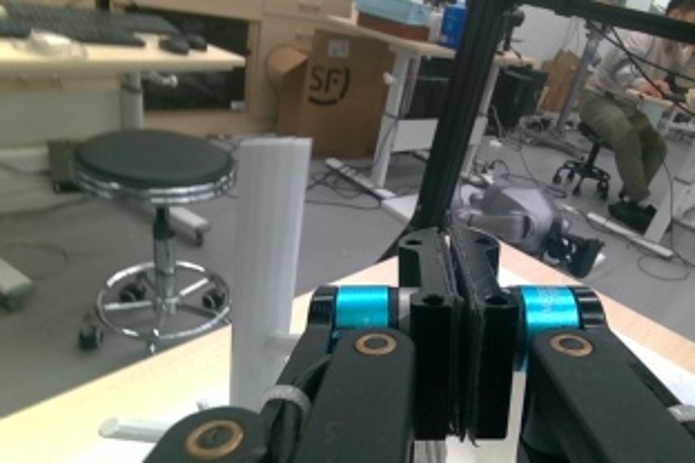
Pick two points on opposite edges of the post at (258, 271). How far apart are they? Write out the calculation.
True span: about 1.8 cm
Opposite edges: (234, 271), (294, 273)
Span in the image = sqrt((294 - 234)^2 + (273 - 271)^2) = 60 px
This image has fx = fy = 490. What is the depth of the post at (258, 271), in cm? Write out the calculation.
Distance from the camera = focal length * true span / span in the image = 490 * 1.8 / 60 = 14.7 cm
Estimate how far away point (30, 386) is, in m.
1.055
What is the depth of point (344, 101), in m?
2.599
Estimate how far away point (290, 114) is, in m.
2.575
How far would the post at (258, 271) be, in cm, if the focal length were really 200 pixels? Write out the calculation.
Distance from the camera = focal length * true span / span in the image = 200 * 1.8 / 60 = 6.0 cm
